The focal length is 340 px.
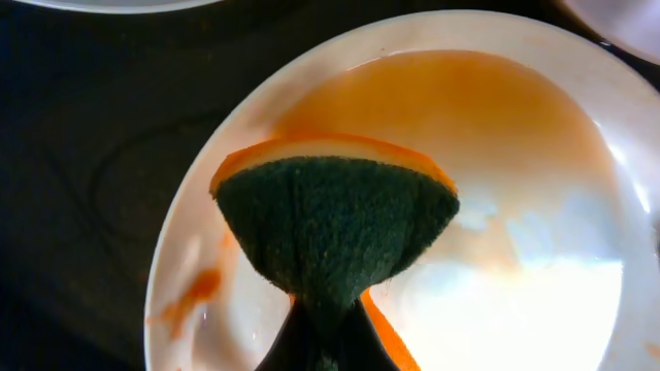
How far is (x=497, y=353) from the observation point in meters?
0.127

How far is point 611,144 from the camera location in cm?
12.4

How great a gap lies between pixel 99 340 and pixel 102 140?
74mm

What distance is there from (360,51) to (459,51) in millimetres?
34

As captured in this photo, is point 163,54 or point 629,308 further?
point 629,308

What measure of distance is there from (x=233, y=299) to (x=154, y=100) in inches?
2.82

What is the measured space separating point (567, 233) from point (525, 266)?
21mm

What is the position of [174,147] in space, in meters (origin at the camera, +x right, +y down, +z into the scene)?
(-0.053, -0.013, 0.113)

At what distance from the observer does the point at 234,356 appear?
0.116 m

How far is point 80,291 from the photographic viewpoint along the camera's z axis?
11.8 centimetres

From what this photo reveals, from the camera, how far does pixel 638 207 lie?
12.9cm

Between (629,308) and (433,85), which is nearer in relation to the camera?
(433,85)

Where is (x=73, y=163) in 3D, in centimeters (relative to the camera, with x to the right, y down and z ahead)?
(-8.5, -0.7, 11.0)

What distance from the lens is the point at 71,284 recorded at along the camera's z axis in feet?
0.383

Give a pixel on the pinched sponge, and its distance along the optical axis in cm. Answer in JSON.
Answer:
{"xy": [335, 223], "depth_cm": 7.0}

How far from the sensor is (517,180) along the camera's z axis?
12.4 centimetres

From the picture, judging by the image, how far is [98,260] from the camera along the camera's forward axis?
0.382 ft
